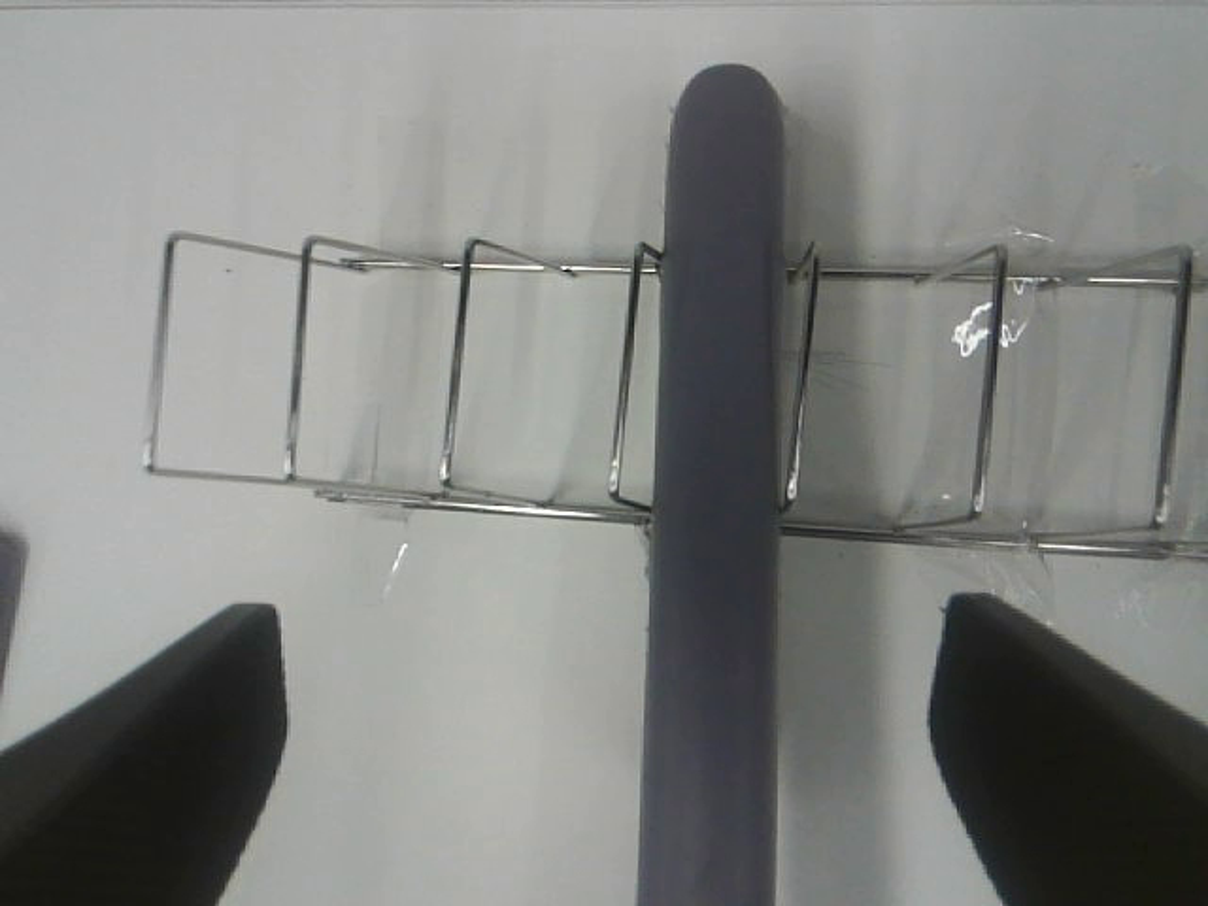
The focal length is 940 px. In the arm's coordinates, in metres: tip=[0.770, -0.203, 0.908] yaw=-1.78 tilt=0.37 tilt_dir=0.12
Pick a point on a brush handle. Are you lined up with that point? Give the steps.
Brush handle: at (714, 472)
Going straight down, the gripper lands at: (662, 506)
Gap right in the picture ~ 0.016 m
Gap up in the picture ~ 0.017 m
Picture right, in the arm's axes = (cos(yaw), sin(yaw)) = (cos(-1.78), sin(-1.78)) = (-0.208, -0.978)
Picture up, in the arm's axes = (-sin(yaw), cos(yaw)) = (0.978, -0.208)
Move = gap right * picture right + gap up * picture up = 0.016 * (-0.208, -0.978) + 0.017 * (0.978, -0.208) = (0.013, -0.019) m
Target = tip + move = (0.770, -0.203) + (0.013, -0.019) = (0.783, -0.222) m
Length of the move = sqrt(0.013**2 + (-0.019)**2) = 0.023 m
Lined up (within 0.02 m)? 0.023 >= 0.02, so no
